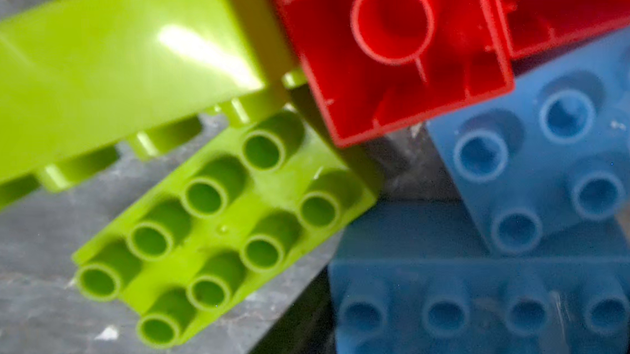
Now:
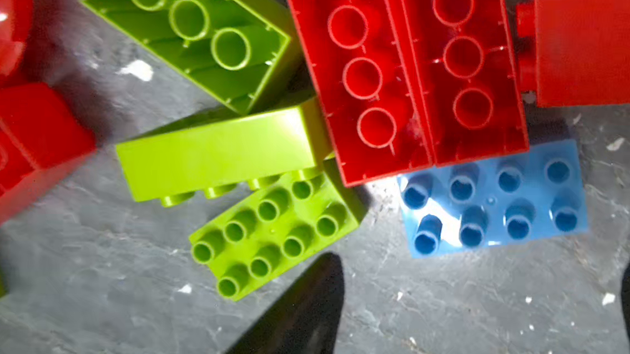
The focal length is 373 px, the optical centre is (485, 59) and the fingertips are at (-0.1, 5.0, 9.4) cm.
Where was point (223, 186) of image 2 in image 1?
[77, 158]
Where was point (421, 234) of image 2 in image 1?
[507, 216]
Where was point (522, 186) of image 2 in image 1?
out of view
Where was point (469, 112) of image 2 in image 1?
out of view
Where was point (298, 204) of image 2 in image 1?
[261, 179]
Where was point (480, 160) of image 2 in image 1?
[602, 35]
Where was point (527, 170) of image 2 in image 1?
out of view
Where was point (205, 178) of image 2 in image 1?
[24, 149]
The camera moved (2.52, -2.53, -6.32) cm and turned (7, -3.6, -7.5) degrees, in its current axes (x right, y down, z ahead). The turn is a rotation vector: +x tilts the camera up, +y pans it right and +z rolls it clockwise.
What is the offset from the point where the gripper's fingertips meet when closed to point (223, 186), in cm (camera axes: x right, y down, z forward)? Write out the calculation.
Match in image 1: (77, 158)
Lens distortion: small
With the camera's turn undone = (77, 158) rotated by (-7, 3.6, 7.5) degrees = (102, 148)
Shift in x = 102 - 223 = -121 px
Pixels from centre = 102 - 485 = -383 px
Depth = (focal length · move right - pixels from centre · move ahead) / shift = (373 · 2.52 - (-383) · (-6.32)) / (-121) = (939.96 - 2420.56) / (-121) = -1480.6 / (-121) = 12.2 cm
Right of the camera ≈ -8.5 cm
Down from the camera ≈ 3.9 cm
From the fingertips = (right, down, depth) - fingertips = (-8.5, 3.9, 12.2) - (-0.1, 5.0, 9.4) = (-8.4, -1.1, 2.8) cm
Would the fingertips close on that exact spot? no
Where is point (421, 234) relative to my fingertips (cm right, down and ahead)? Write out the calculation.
Match in image 1: (507, 216)
Lens distortion: small
With the camera's turn undone = (507, 216) rotated by (-7, 3.6, 7.5) degrees = (507, 277)
Shift in x = 507 - 421 = 86 px
Pixels from centre = 507 - 485 = 22 px
Depth = (focal length · move right - pixels from centre · move ahead) / shift = (373 · 2.52 - 22 · (-6.32)) / 86 = (939.96 - (-139.04)) / 86 = 1079 / 86 = 12.5 cm
Right of the camera ≈ -2.1 cm
Down from the camera ≈ 5.6 cm
From the fingertips = (right, down, depth) - fingertips = (-2.1, 5.6, 12.5) - (-0.1, 5.0, 9.4) = (-2.0, 0.6, 3.1) cm
Would the fingertips close on that exact spot? no
